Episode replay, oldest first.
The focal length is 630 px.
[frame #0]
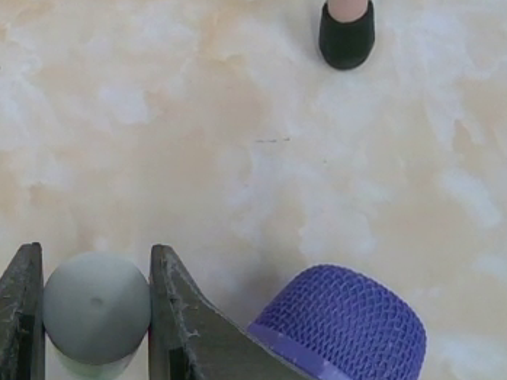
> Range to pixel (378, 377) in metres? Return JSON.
{"answer_m": 0.166}
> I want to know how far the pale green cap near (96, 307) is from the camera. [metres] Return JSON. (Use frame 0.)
{"answer_m": 0.123}
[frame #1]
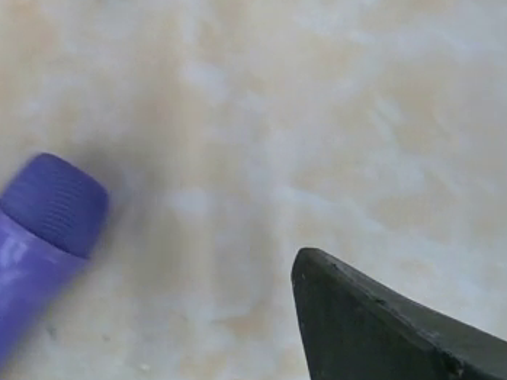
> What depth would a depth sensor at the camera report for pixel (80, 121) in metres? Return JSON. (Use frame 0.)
{"answer_m": 0.218}
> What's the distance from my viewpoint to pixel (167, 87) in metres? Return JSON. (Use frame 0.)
{"answer_m": 0.231}
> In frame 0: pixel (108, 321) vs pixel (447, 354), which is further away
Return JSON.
{"answer": "pixel (447, 354)"}
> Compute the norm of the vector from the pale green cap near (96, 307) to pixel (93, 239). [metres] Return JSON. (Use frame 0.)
{"answer_m": 0.085}
